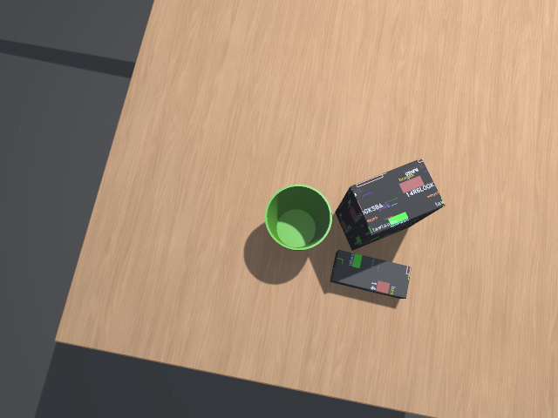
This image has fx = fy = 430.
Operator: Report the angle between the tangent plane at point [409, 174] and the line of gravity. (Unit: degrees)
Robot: 90°
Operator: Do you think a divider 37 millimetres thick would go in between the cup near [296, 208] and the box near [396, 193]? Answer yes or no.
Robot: No
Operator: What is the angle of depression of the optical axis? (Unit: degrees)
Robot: 77°
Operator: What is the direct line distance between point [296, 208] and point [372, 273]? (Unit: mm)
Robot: 154 millimetres
